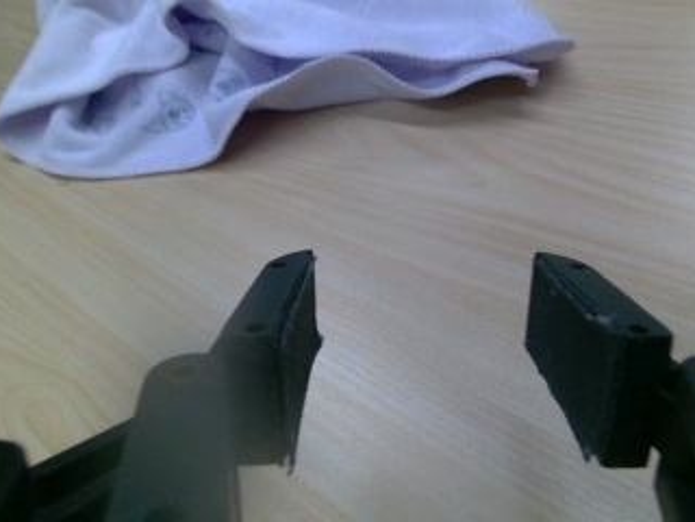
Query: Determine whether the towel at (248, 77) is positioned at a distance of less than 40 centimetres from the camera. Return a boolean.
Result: true
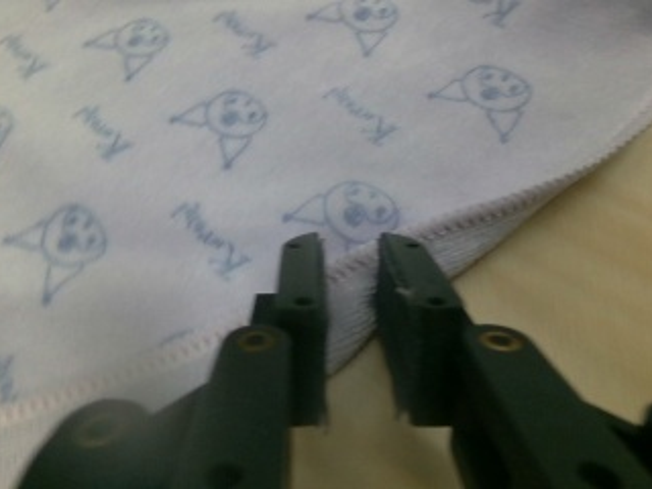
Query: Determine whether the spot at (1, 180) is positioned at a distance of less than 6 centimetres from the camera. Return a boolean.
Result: false
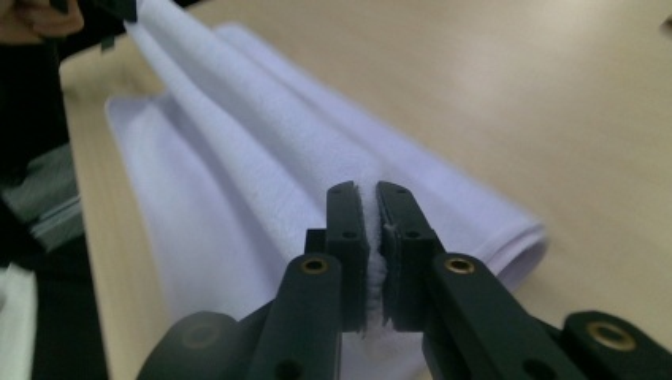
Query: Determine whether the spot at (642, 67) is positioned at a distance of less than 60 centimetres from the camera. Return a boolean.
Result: true
